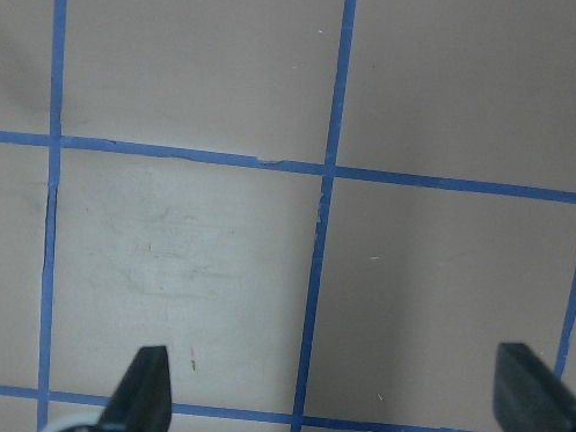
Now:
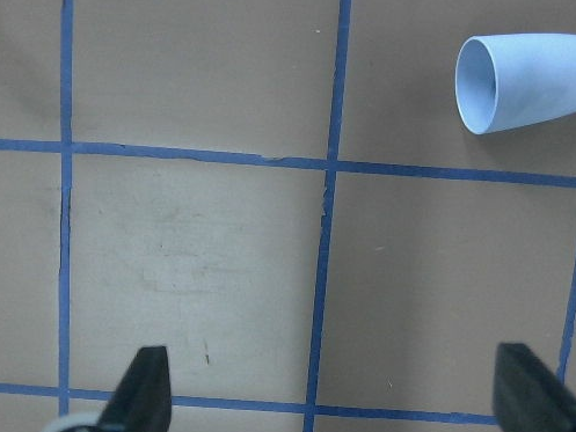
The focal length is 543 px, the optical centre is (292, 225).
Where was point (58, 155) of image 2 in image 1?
[46, 149]
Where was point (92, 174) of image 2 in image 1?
[80, 170]
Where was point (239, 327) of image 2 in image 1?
[227, 333]
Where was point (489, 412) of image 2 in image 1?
[480, 429]
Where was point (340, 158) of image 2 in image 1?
[338, 163]
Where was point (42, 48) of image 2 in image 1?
[33, 37]
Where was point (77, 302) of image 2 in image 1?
[60, 302]
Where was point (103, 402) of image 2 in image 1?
[86, 405]
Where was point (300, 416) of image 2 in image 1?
[287, 426]
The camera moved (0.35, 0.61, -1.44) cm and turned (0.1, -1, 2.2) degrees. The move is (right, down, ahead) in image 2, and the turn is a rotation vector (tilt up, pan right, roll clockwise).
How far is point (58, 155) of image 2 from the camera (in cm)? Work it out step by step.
In image 1: (46, 149)
Lens distortion: small
Corrected for the turn = (46, 149) rotated by (-0.1, 1, -2.2) degrees = (55, 160)
Parallax in y = 160 - 155 = 5 px, too small to triangulate
Depth ≈ 48.2 cm
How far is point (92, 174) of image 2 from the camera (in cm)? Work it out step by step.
In image 1: (80, 170)
Lens distortion: small
Corrected for the turn = (80, 170) rotated by (-0.1, 1, -2.2) degrees = (89, 179)
Parallax in y = 179 - 174 = 5 px, too small to triangulate
Depth ≈ 48.5 cm
